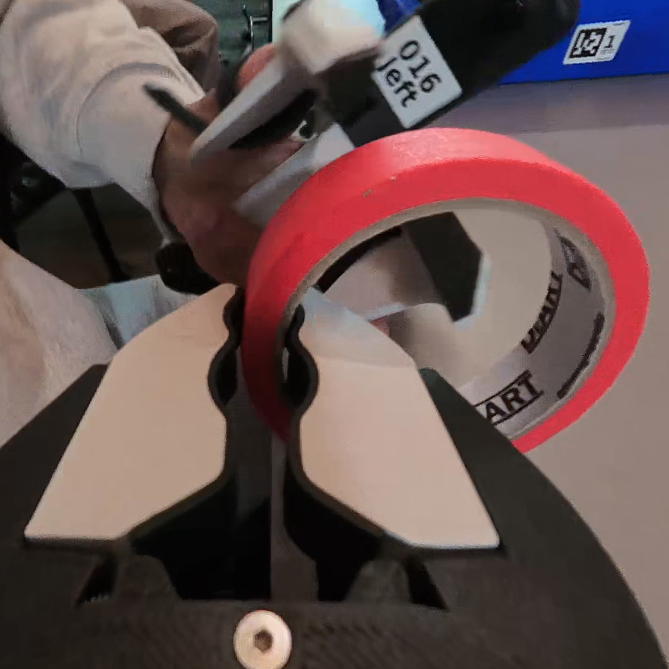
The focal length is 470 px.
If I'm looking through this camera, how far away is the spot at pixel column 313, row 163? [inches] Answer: 7.0 inches.
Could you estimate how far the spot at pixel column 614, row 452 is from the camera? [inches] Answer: 8.4 inches.
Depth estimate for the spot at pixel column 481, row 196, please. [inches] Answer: 3.9 inches.
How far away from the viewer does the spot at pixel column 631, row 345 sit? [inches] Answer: 5.0 inches.
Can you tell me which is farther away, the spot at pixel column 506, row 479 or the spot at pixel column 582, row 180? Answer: The spot at pixel column 582, row 180.
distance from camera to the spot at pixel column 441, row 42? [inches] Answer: 8.2 inches.
